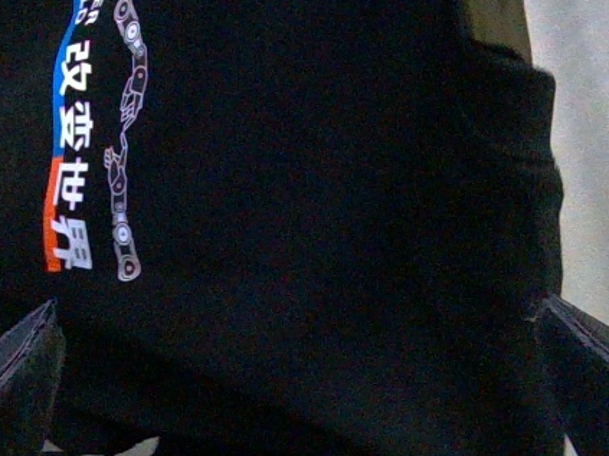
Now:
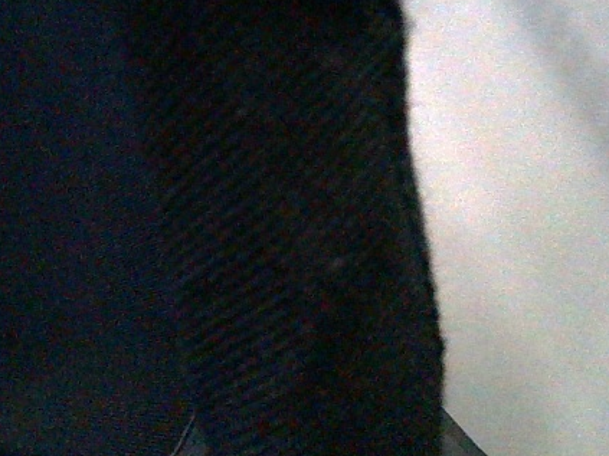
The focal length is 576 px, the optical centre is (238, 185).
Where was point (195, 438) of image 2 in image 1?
on the gripper
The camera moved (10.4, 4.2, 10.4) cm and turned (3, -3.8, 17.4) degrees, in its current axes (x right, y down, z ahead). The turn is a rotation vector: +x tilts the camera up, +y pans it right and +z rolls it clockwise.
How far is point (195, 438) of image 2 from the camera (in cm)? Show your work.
Match in image 1: it moves with the camera, so can't triangulate
Depth by eye ≈ 6.5 cm
